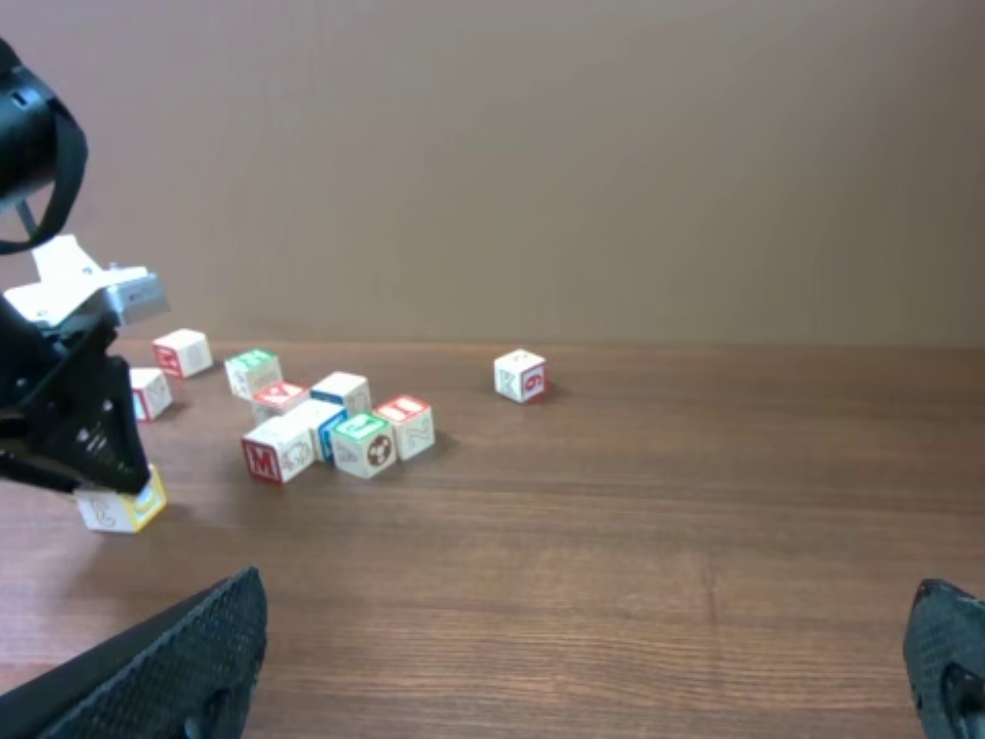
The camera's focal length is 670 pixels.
1. How far should I advance the hand so its fingertips are level with the red drawing @ (261, 458)? I need it in cm.
roughly 29.1 cm
2. I want to know how far the yellow-sided cube @ (115, 512) is from the camera. I need it in cm.
roughly 37.8 cm
3. Horizontally speaking, is the yellow-sided cube @ (115, 512) right of the tool tip? True or false?
false
4. How far sideways must you move the gripper to be aligned with the red drawing @ (261, 458)? I need it in cm.
left 21.2 cm
